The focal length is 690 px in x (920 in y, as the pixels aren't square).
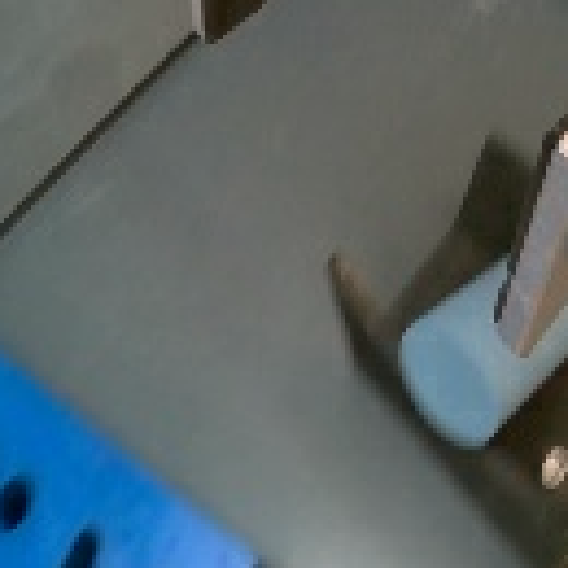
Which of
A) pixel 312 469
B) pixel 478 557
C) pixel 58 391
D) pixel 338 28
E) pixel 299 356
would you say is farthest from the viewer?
pixel 338 28

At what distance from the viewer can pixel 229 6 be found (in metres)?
0.14

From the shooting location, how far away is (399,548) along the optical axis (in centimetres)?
30.5

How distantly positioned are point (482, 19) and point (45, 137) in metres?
0.27

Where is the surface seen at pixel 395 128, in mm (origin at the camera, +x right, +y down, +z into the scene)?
(65, -67, 393)

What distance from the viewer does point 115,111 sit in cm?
44.5

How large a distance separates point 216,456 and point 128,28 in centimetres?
21.9

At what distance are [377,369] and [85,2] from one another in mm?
260

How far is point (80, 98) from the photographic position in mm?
434

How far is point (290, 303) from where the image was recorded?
1.200 ft

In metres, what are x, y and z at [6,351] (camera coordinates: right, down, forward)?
(-0.158, 0.029, 0.399)

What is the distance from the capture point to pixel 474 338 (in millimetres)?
244

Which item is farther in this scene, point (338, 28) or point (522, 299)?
point (338, 28)

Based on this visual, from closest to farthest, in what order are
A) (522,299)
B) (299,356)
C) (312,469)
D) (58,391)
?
(522,299)
(312,469)
(299,356)
(58,391)

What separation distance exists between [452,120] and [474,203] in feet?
0.19

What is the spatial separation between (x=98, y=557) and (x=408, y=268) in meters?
0.18

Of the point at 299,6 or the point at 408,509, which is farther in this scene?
the point at 299,6

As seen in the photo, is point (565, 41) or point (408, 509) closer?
point (408, 509)

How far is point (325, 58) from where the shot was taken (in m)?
0.43

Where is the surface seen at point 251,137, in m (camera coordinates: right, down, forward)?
(-0.019, -0.067, 0.416)

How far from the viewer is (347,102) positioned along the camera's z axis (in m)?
0.41

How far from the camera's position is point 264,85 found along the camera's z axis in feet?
1.41

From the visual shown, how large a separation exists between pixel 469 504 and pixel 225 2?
0.728ft
